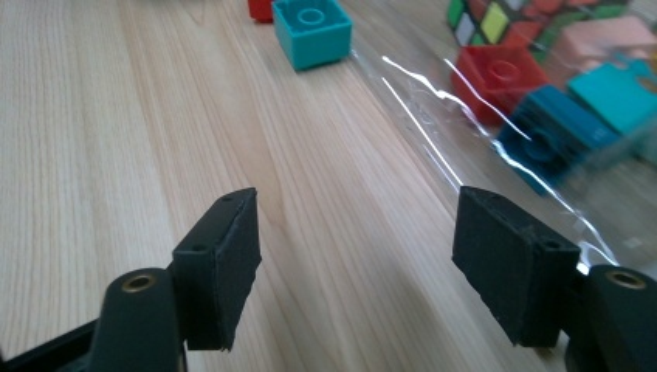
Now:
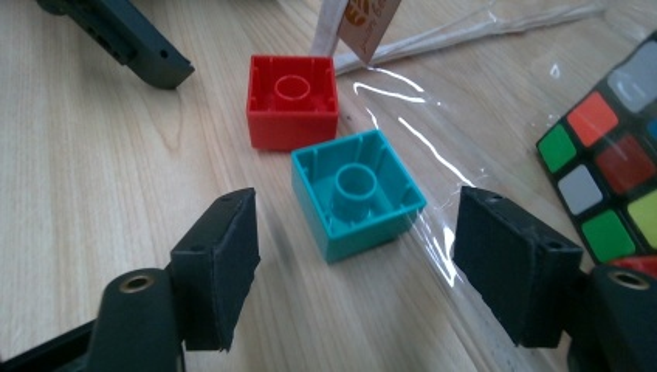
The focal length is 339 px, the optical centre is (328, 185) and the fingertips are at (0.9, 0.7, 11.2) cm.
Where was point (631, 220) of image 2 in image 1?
[484, 33]
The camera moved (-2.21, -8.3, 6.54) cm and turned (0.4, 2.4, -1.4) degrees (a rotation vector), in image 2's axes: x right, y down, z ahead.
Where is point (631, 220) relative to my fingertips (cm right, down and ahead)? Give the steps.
Match in image 1: (484, 33)
Lens distortion: small
Corrected for the turn = (484, 33) rotated by (-0.4, -2.4, 1.4) degrees = (470, 42)
Parallax in y = 42 - 220 = -178 px
Pixels from centre = 42 - 185 = -143 px
Depth = (focal length * move down - pixels from centre * move ahead) / parallax = (339 * (-8.3) - (-143) * 6.54) / (-178) = (-2813.7 - (-935.22)) / (-178) = -1878.48 / (-178) = 10.6 cm
Right of the camera = (x - centre x) * depth / focal length = (631 - 328) * 10.6 / 339 = 9.5 cm
Down from the camera = (y - centre y) * depth / focal length = (220 - 185) * 10.6 / 339 = 1.1 cm
Offset = (right, down, depth) - fingertips = (9.5, 1.1, 10.6) - (0.9, 0.7, 11.2) = (8.6, 0.4, -0.6) cm
Between the fingers? no
